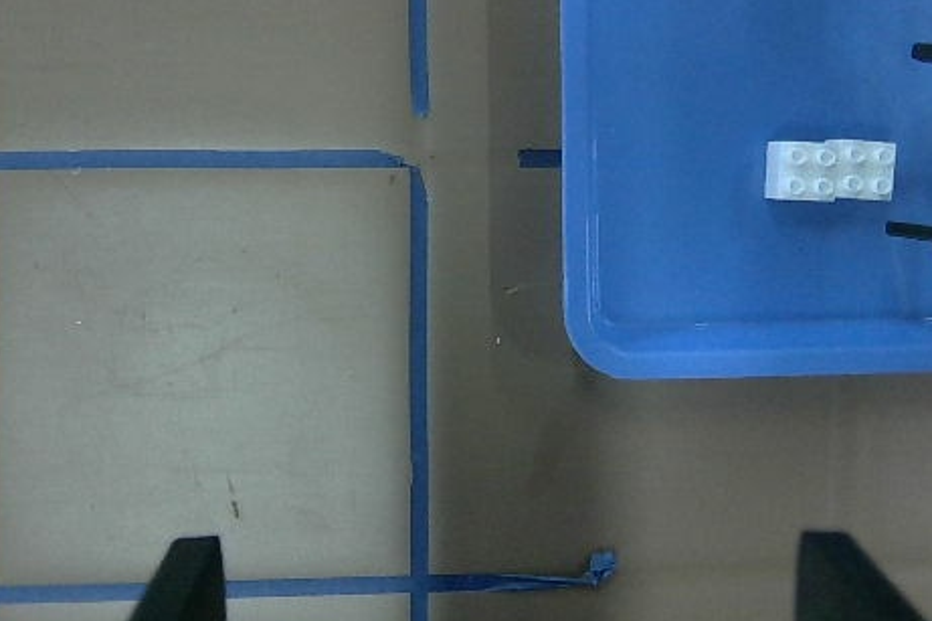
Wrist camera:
Operator: Tell me the gap between the fingertips and the shallow blue plastic tray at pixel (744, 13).
Robot: approx 43.5 cm
